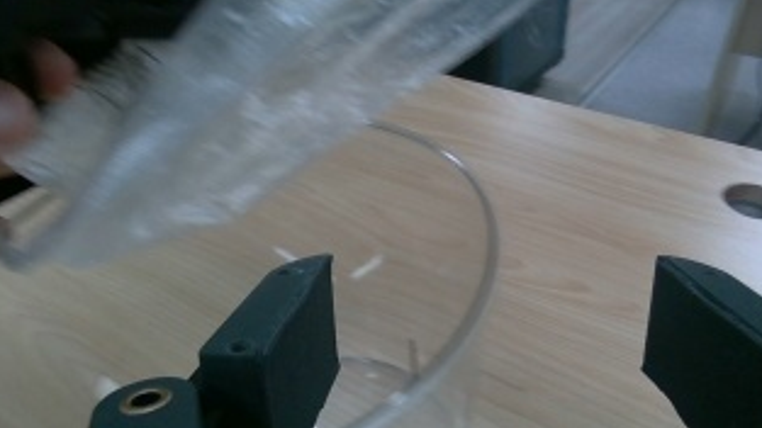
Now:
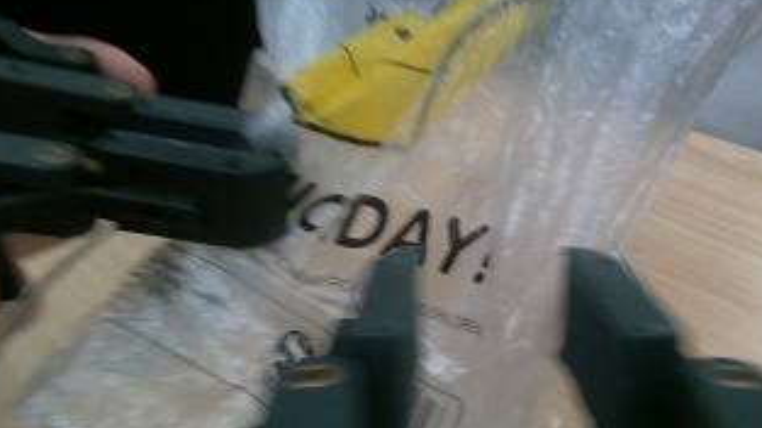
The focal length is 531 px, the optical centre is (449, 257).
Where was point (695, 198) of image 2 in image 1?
[582, 163]
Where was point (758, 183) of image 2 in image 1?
[635, 147]
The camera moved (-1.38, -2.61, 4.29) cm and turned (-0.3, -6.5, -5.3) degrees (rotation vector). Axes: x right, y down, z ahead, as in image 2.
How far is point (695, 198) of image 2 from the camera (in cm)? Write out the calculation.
In image 1: (582, 163)
Lens distortion: small
Corrected for the turn = (582, 163) rotated by (0.3, 6.5, 5.3) degrees = (657, 173)
Shift in x = 657 - 695 = -38 px
Pixels from centre = 657 - 449 = 208 px
Depth = (focal length * move right - pixels from centre * move ahead) / shift = (531 * (-1.38) - 208 * 4.29) / (-38) = (-732.78 - 892.32) / (-38) = -1625.1 / (-38) = 42.8 cm
